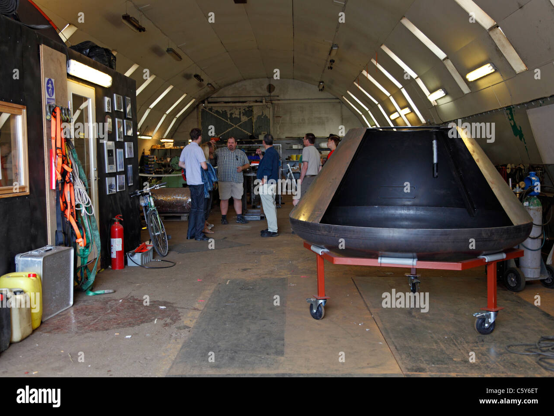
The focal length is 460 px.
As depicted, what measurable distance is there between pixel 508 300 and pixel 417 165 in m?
1.57

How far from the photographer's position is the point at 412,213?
4831 mm

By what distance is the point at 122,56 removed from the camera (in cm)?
1123

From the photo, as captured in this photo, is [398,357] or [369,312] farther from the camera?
[369,312]

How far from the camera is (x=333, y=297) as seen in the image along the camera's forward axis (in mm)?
4629

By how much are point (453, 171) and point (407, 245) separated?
1439mm

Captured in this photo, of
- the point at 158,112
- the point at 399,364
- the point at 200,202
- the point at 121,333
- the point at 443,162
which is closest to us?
the point at 399,364

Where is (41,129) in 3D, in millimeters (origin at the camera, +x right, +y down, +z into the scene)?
(-2226, -743, 4325)

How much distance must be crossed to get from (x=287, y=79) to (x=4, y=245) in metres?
18.2

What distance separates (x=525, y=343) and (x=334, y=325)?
142 centimetres

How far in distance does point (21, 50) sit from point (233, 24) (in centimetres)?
903

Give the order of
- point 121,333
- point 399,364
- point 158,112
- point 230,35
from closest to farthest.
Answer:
point 399,364 < point 121,333 < point 230,35 < point 158,112

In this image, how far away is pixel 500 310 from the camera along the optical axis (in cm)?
410

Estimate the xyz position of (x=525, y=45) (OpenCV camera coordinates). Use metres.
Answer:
(3.38, -2.21, 6.20)

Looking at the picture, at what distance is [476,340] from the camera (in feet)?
11.3

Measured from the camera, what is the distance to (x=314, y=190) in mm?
4148

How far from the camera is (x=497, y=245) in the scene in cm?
339

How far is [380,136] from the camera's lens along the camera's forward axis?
4523mm

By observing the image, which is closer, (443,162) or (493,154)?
(443,162)

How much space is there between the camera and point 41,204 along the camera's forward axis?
429cm

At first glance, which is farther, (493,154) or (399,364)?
(493,154)

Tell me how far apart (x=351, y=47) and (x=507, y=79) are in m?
5.57

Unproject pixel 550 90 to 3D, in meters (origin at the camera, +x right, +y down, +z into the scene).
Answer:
(3.60, -1.54, 6.00)
